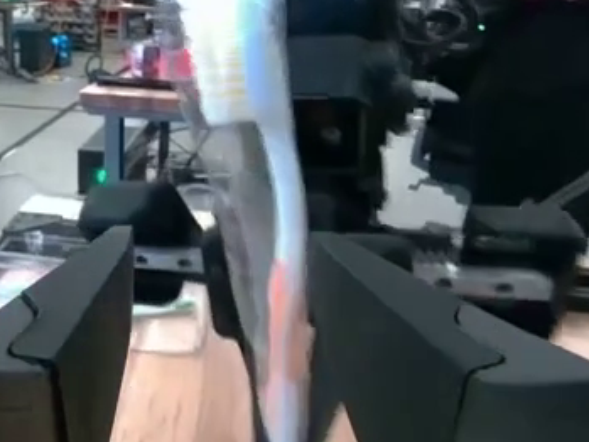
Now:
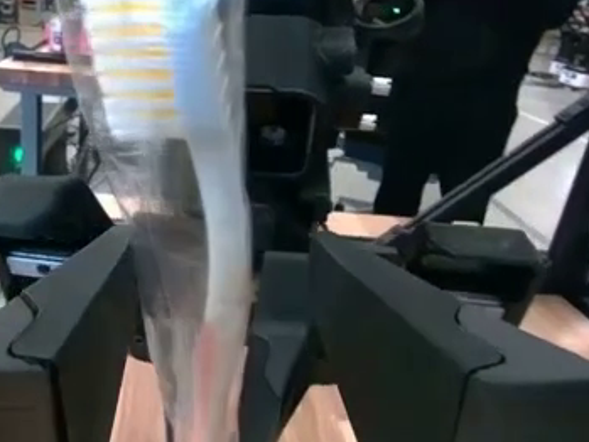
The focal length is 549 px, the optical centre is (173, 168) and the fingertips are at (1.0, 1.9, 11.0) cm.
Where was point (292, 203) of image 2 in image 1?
[350, 193]
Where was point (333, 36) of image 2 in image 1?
[378, 50]
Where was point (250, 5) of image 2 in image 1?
[290, 30]
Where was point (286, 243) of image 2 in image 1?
[344, 228]
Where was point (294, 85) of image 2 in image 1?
[346, 92]
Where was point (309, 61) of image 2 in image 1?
[359, 72]
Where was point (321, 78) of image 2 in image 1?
[369, 85]
